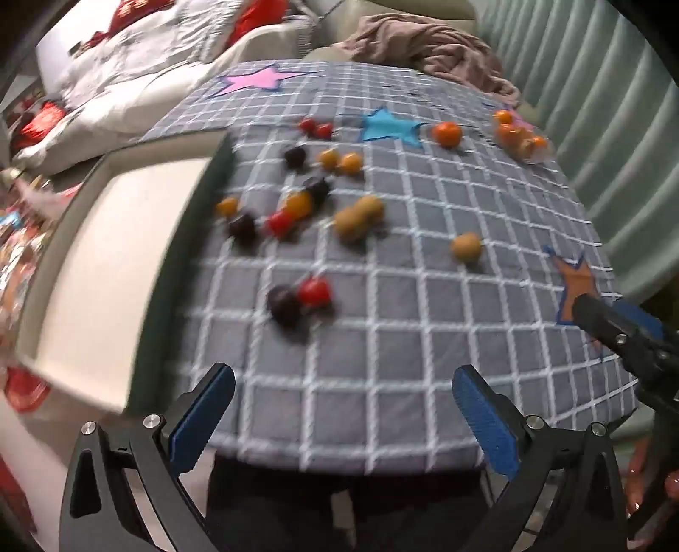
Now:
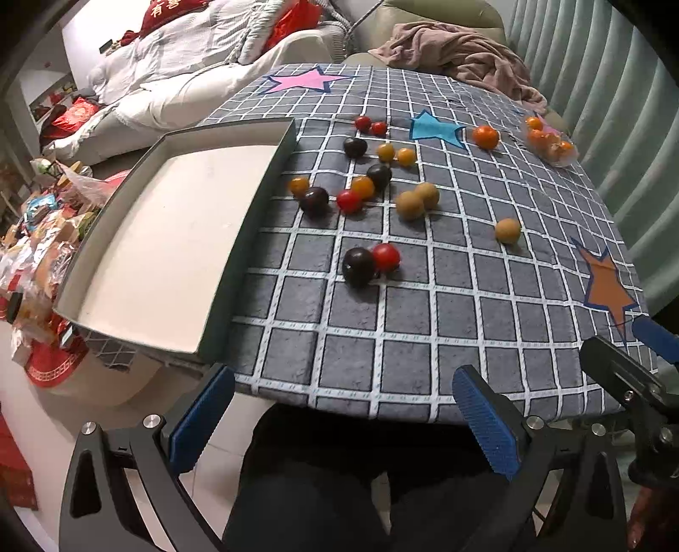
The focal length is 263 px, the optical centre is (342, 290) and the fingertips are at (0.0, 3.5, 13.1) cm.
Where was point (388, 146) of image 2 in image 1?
[333, 151]
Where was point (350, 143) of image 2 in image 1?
[289, 151]
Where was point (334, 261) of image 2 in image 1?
[263, 296]
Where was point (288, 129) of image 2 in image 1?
[222, 140]
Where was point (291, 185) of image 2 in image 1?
[220, 207]
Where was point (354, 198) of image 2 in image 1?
[285, 220]
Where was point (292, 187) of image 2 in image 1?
[222, 209]
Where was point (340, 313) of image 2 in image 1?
[268, 358]
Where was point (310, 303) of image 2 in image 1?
[237, 347]
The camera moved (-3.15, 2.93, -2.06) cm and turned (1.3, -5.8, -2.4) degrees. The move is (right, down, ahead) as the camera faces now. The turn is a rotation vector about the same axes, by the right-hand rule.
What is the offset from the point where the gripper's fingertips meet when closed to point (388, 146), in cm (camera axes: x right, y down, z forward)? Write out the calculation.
In image 1: (333, 151)
Lens distortion: too large to triangulate
Depth ≈ 25.7 cm
Right of the camera ≈ 5.2 cm
Down from the camera ≈ -16.0 cm
From the fingertips = (right, down, depth) − fingertips = (5.2, -16.0, 25.7) − (0.0, 3.5, 13.1) = (5.2, -19.5, 12.6) cm
Is that point where the fingertips would close? no
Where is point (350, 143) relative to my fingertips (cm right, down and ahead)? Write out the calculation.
In image 1: (289, 151)
Lens distortion: too large to triangulate
Depth ≈ 25.8 cm
Right of the camera ≈ 1.0 cm
Down from the camera ≈ -16.2 cm
From the fingertips = (right, down, depth) − fingertips = (1.0, -16.2, 25.8) − (0.0, 3.5, 13.1) = (1.0, -19.7, 12.7) cm
Is that point where the fingertips would close? no
